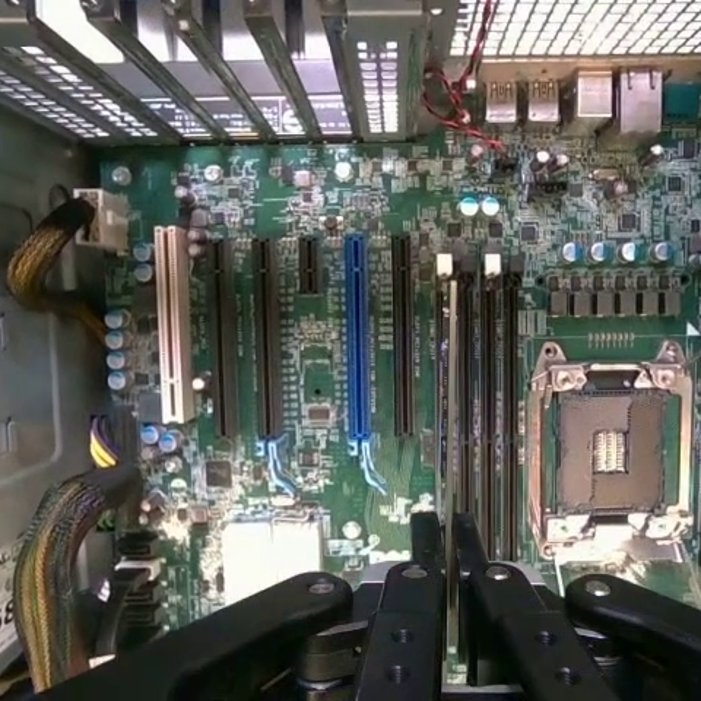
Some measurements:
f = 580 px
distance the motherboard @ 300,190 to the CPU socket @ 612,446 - 18 cm
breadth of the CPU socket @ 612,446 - 8 cm
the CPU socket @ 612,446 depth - 27 cm
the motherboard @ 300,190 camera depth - 26 cm
